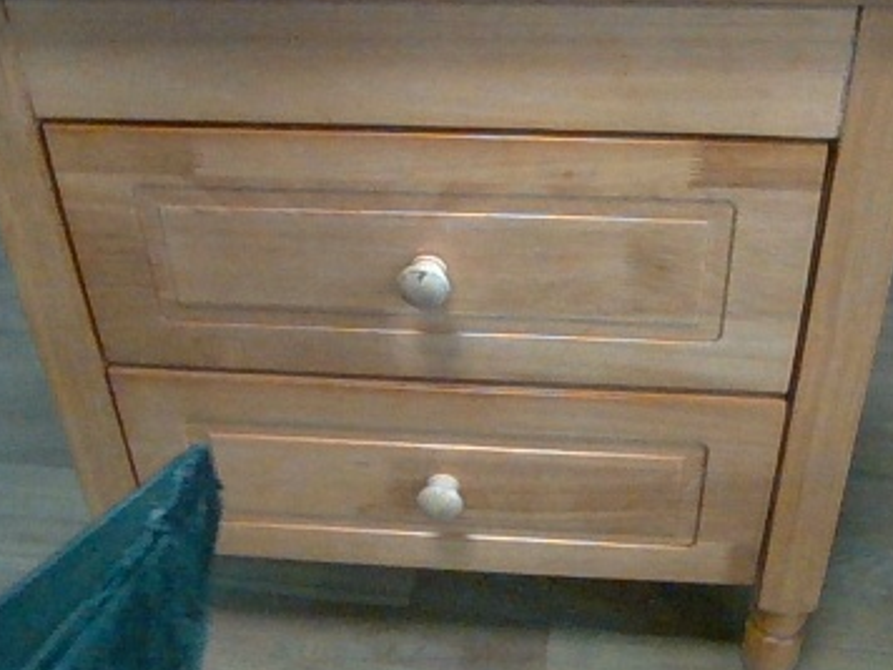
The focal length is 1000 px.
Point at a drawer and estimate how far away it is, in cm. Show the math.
Location: (603, 259)
Endpoints: (74, 239), (808, 269)
Span in the image = sqrt((808 - 74)^2 + (269 - 239)^2) = 735 px
True span: about 36.7 cm
Depth = focal length * true span / span in the image = 1000 * 36.7 / 735 = 49.9 cm
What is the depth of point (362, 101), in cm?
45.3
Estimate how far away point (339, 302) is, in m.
0.516
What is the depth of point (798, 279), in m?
0.482
